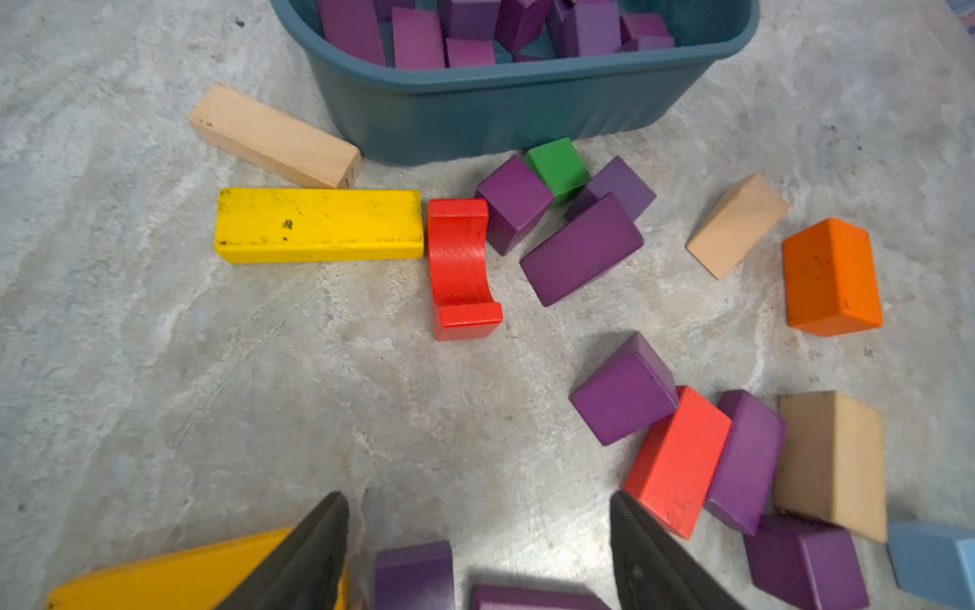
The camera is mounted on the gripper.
### Suppose someone stood far beyond both objects, looking straight back toward the camera. Which would be nearer to them, the purple brick at pixel <413, 576> or the green cube at pixel <556, 165>?
the green cube

### Scanning upward from the bottom edge of the image, which of the red arch or the purple brick at pixel <413, 576> do you hit first?
the purple brick

### If the camera had to face the yellow bar squarely, which way would it rotate, left or right?
left

### Suppose a caption reads 'the yellow bar appears on the right side of the green cube at pixel <556, 165>'. Is the caption in error?
yes

### To drag a selection box from the center of the green cube at pixel <556, 165> to the center of the red arch in top-origin pixel coordinates, would the y displacement be positive or negative?
positive

